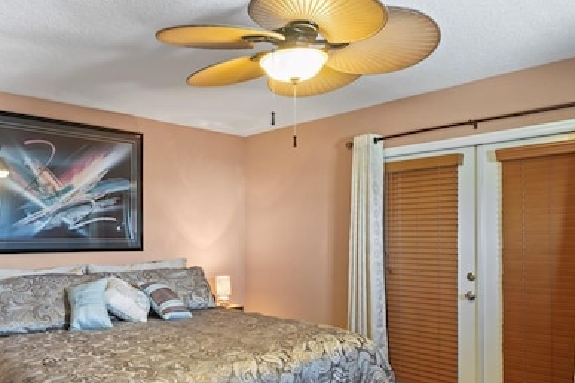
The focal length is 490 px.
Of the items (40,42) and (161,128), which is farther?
(161,128)

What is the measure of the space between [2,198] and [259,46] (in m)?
2.24

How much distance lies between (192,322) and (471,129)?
2.44 metres

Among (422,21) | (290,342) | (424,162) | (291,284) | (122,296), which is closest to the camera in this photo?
(422,21)

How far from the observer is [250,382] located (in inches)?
80.5

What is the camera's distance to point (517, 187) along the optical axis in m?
3.49

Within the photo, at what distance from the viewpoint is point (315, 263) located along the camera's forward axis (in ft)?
15.2

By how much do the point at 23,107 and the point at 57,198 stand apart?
0.73 meters

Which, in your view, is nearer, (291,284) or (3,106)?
(3,106)

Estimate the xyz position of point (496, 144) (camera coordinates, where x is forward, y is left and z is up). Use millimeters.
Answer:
(3626, -1466, 316)

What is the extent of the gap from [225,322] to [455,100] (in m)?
2.37

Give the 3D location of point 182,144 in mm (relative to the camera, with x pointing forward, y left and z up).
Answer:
(4756, 1043, 450)

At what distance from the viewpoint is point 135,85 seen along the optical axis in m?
3.58

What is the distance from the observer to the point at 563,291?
128 inches

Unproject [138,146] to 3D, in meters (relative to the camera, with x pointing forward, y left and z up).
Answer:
(4.37, 1.36, 0.41)

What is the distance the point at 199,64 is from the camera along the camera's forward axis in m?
3.23

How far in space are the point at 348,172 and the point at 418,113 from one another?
79 cm

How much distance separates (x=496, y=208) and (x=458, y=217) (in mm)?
279

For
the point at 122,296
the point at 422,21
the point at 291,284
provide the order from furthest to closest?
the point at 291,284
the point at 122,296
the point at 422,21

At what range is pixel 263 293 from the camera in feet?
16.6

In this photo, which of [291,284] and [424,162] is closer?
[424,162]

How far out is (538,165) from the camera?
3.42m

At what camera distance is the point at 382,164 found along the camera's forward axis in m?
4.11
